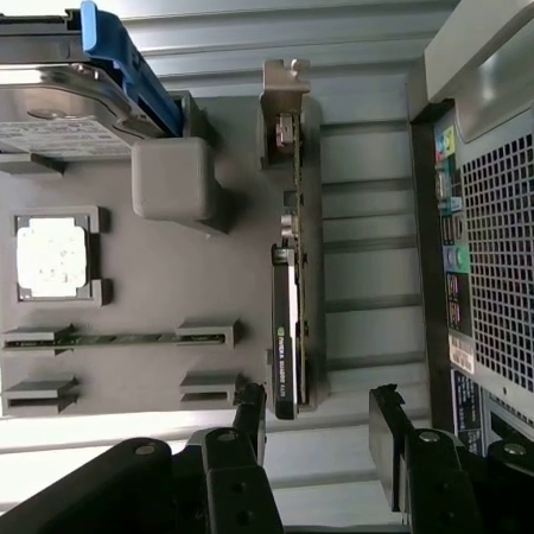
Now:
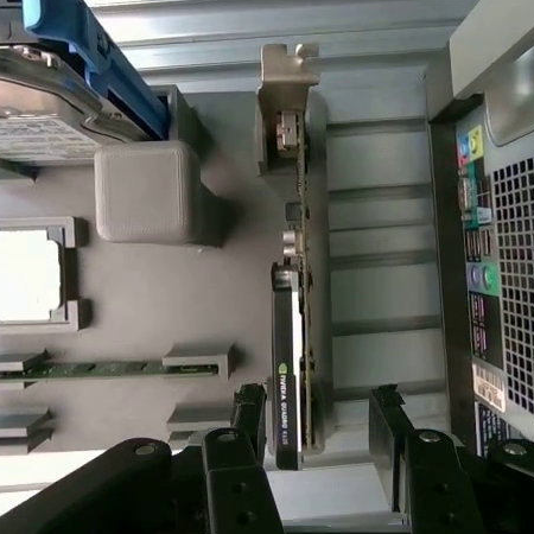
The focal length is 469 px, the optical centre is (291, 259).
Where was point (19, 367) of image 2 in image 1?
[50, 337]
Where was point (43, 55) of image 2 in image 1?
[93, 70]
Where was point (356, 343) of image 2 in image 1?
[347, 319]
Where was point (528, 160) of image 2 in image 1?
[487, 155]
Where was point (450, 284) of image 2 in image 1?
[429, 265]
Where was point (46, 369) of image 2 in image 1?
[74, 339]
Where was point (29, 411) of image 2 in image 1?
[58, 377]
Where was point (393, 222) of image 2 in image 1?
[379, 211]
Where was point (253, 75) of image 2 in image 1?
[255, 81]
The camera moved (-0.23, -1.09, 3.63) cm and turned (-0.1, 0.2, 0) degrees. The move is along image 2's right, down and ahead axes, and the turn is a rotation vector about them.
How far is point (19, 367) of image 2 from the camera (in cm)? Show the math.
In image 1: (50, 337)
Lens distortion: small
Without the rotation = (50, 337) rotated by (0.1, -0.2, 0) degrees = (48, 336)
Disparity in y = 336 - 367 = -31 px
Pixels from centre = 336 - 259 = 77 px
Depth = (focal length · move down - pixels from centre · move ahead) / disparity = (469 · (-1.09) - 77 · 3.63) / (-31) = (-511.21 - 279.51) / (-31) = -790.72 / (-31) = 25.5 cm
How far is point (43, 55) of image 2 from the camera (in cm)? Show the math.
In image 1: (93, 70)
Lens distortion: small
Without the rotation = (93, 70) rotated by (0.1, -0.2, 0) degrees = (91, 69)
Disparity in x = 91 - 43 = 48 px
Pixels from centre = 91 - 291 = -200 px
Depth = (focal length · move right - pixels from centre · move ahead) / disparity = (469 · (-0.23) - (-200) · 3.63) / 48 = (-107.87 - (-726)) / 48 = 618.13 / 48 = 12.9 cm
